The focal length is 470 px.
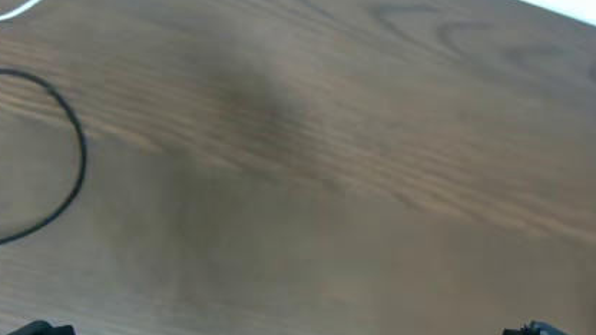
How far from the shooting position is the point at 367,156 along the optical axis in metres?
0.509

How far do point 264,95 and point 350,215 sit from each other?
157 millimetres

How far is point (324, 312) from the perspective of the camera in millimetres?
432

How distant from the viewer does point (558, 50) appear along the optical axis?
2.162 ft

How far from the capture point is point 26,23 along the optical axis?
45.7cm

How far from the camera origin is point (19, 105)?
426mm

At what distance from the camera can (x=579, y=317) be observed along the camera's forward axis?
1.667 feet

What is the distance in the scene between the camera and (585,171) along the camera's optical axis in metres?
0.590

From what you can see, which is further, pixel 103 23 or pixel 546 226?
pixel 546 226

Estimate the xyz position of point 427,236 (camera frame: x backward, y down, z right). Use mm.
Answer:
(-492, 74, 137)

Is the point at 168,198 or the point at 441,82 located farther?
the point at 441,82

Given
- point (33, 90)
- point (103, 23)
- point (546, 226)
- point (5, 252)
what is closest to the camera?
point (5, 252)

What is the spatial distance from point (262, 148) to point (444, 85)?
0.251 m

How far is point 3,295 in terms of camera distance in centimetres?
36.5

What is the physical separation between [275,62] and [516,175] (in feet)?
1.029

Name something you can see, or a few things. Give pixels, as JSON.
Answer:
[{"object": "thin black cable", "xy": [82, 149]}]

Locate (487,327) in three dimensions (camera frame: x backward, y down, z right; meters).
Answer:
(-0.473, 0.164, 0.195)

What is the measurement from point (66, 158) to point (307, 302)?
0.846 ft
